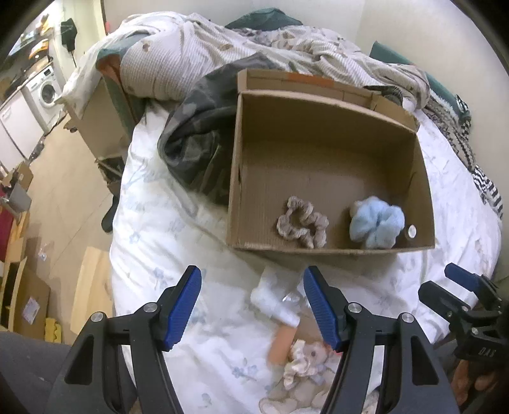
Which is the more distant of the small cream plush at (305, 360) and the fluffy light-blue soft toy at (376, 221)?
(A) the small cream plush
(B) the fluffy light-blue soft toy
(B) the fluffy light-blue soft toy
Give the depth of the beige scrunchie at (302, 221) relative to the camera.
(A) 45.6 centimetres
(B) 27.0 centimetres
(B) 27.0 centimetres
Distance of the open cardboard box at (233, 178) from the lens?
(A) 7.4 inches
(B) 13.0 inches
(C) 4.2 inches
(A) 7.4 inches
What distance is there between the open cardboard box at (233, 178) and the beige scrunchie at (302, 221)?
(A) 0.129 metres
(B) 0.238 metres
(A) 0.129 metres
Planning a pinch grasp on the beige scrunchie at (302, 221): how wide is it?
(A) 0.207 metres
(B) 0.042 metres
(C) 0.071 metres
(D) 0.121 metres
(C) 0.071 metres
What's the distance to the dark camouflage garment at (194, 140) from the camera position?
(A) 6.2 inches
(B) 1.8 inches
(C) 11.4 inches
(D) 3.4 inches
(C) 11.4 inches
